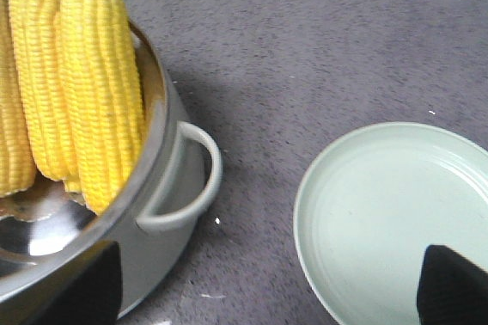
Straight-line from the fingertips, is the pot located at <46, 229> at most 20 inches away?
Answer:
Yes.
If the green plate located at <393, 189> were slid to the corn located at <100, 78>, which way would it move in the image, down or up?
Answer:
up
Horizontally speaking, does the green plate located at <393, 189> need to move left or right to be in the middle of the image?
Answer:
left
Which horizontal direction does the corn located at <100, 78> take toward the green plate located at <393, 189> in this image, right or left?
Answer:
right
